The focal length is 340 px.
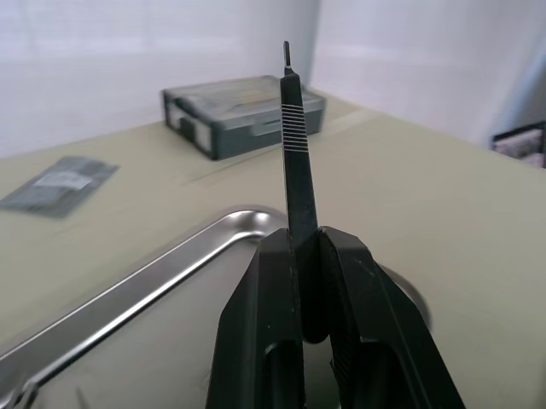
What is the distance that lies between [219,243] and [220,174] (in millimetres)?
140

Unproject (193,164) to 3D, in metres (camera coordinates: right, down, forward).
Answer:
(-0.108, -0.052, 0.451)

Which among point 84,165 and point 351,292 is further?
point 84,165

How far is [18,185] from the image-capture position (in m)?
0.387

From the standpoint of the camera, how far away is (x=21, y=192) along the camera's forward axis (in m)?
0.373

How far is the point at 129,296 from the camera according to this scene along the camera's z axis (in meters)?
0.253

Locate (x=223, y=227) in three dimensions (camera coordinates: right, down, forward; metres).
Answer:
(-0.048, 0.023, 0.321)

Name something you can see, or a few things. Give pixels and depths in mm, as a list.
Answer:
- thin ridged instrument handle (294,127): 116 mm

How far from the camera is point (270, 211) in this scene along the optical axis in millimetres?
339

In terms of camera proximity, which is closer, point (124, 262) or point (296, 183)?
point (296, 183)

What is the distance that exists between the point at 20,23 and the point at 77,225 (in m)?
0.367

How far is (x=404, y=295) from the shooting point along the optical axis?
0.219 ft

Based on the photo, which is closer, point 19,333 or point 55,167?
point 19,333

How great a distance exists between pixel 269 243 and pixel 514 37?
3.330ft

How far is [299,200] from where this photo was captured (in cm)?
10.0

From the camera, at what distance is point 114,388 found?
0.202m

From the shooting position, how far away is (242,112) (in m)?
0.473

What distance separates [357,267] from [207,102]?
18.19 inches
